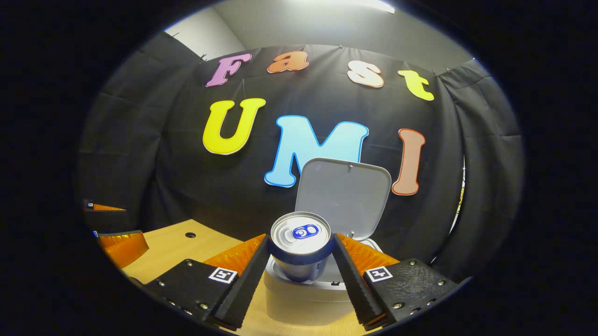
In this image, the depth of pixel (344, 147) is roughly forty-nine centimetres.
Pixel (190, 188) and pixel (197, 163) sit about sixteen centimetres from each other.
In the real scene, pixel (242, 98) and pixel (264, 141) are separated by twenty-nine centimetres, point to point.
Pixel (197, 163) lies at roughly fifty-nine centimetres from the camera.
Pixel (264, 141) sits fifty-four centimetres from the camera.
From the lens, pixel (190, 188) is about sixty centimetres away.
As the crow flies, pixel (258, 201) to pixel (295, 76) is sixty-four centimetres.
